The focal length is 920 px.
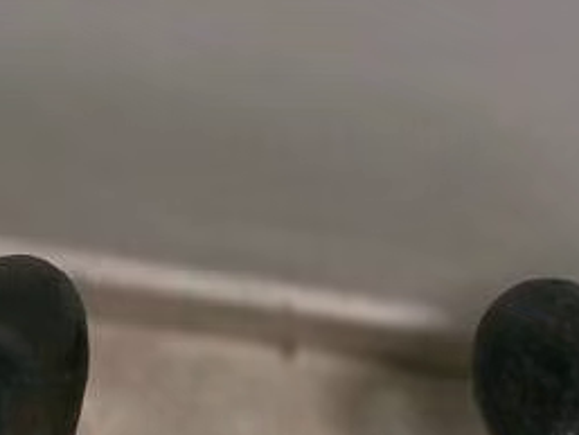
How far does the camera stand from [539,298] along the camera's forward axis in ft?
0.323

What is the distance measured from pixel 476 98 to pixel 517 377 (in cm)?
34.7

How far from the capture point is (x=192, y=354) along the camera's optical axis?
71.6cm

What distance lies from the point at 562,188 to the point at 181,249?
25.4 centimetres

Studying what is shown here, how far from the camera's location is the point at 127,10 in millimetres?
399

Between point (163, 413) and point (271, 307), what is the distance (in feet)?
0.403

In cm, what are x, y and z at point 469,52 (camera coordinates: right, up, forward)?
(7.7, 7.0, 40.2)

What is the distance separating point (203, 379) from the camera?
2.328 ft

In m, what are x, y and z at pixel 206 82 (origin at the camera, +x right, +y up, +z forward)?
(-0.041, 0.065, 0.443)

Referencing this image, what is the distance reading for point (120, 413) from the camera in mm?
691

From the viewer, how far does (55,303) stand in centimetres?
9.3

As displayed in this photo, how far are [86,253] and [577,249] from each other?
32.7cm

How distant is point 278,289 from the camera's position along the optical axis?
0.657 m

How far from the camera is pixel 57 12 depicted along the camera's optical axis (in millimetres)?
405

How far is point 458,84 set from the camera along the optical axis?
16.66 inches

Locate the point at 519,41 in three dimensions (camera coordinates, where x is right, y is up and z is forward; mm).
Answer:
(95, 73, 392)
